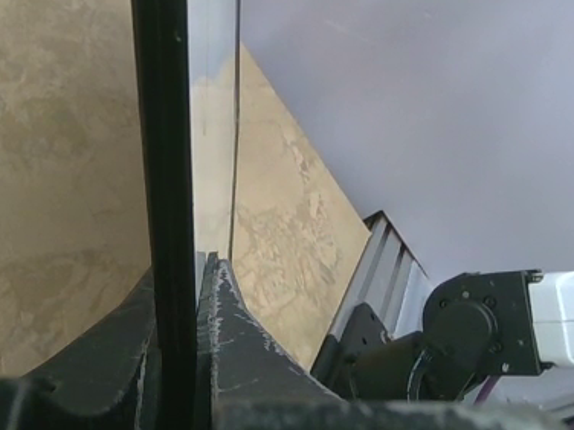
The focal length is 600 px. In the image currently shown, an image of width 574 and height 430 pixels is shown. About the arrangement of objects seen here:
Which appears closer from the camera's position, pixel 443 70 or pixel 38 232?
pixel 38 232

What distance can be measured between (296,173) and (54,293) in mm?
342

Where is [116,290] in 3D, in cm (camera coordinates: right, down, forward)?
(-9.3, 4.1, 31.8)

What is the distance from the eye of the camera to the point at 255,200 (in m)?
0.495

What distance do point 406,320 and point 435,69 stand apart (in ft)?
0.867

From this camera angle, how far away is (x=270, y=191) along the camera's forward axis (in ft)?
1.735

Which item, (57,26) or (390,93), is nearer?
(57,26)

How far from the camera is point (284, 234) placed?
509mm

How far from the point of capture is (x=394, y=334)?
1.905ft

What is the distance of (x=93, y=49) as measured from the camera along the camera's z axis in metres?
0.406

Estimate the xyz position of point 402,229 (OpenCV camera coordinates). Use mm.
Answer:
(134, 16, 721)

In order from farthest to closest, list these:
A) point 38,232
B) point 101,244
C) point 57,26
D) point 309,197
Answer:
point 309,197
point 57,26
point 101,244
point 38,232

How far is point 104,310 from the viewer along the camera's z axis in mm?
304

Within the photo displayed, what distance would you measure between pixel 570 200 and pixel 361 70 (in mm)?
259

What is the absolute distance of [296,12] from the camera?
65.3 cm

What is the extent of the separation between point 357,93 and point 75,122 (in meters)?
0.388

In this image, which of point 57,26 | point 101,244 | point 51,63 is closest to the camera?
point 101,244

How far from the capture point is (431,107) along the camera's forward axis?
0.658 m

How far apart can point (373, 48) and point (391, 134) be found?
0.099 metres

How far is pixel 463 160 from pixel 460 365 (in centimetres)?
33.1

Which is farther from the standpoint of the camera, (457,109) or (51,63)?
(457,109)

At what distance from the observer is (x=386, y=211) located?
717 millimetres

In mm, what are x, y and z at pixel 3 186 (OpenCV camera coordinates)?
(-143, -14, 286)
